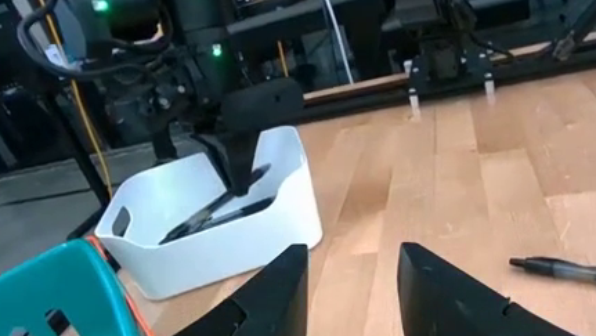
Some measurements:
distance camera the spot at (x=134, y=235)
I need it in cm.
45.7 cm
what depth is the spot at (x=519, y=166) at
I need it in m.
0.435 m
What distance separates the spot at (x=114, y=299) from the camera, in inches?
9.6 in
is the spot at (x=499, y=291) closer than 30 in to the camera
yes
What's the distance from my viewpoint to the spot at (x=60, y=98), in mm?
2816 mm
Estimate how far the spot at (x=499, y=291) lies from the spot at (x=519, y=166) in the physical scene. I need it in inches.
7.1 in
